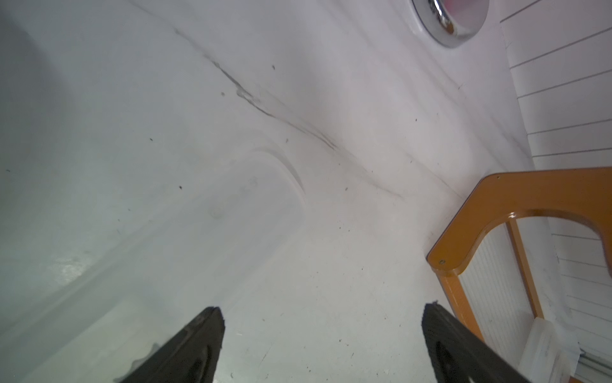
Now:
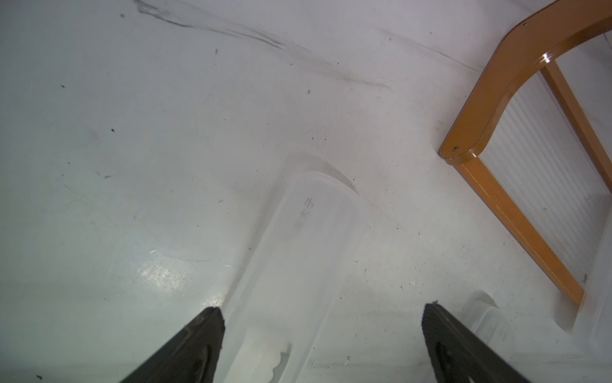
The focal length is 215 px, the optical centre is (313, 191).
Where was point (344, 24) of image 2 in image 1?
[383, 143]
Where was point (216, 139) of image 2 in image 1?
[265, 213]
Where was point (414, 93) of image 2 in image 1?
[419, 206]
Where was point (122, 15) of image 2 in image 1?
[223, 94]
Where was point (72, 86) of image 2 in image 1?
[160, 141]
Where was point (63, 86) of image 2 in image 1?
[152, 139]
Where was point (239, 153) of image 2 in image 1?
[280, 229]
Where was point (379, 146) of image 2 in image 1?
[386, 244]
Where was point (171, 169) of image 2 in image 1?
[219, 232]
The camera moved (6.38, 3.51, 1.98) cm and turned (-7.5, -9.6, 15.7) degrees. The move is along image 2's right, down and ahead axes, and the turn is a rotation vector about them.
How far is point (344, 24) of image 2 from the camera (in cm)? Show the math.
In image 1: (383, 143)
Lens distortion: small, but non-square pixels can throw off triangulation
Depth by eye ≈ 18.4 cm
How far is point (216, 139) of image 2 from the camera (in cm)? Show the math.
In image 1: (265, 213)
Lens distortion: small
Without the rotation = (265, 213) rotated by (7.5, 9.6, -15.7) degrees = (305, 192)
Parallax in x = 305 - 216 = 89 px
Pixels from centre = 305 - 313 = -8 px
Depth = (focal length × move right - pixels from centre × move ahead) / parallax = (215 × 6.38 - (-8) × 1.98) / 89 = (1371.7 - (-15.84)) / 89 = 1387.54 / 89 = 15.6 cm
